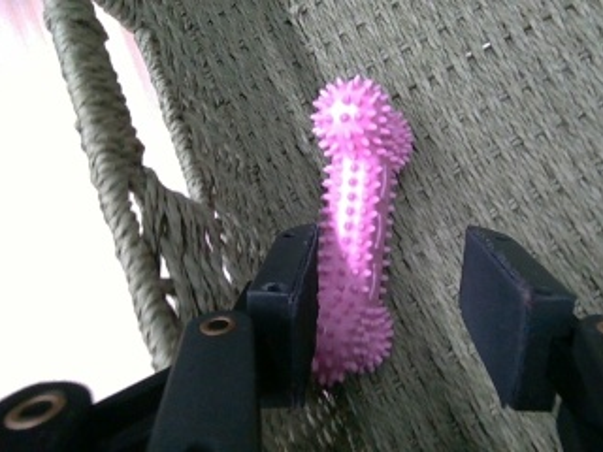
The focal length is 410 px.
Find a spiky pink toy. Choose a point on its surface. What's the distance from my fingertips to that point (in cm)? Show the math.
Where the fingertips would meet: at (382, 249), depth ≈ 11.2 cm
Spiky pink toy: at (362, 130), depth ≈ 15.3 cm
Ahead = object depth - fingertip depth = 15.3 - 11.2 = 4.1 cm
Right of the fingertips ≈ -0.4 cm
Down from the fingertips ≈ -4.2 cm
Distance = √(ahead² + right² + down²) = √(4.1² + (-0.4)² + (-4.2)²) = 5.9 cm
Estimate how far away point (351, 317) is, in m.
0.153
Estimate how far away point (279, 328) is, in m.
0.073
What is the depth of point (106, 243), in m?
0.241
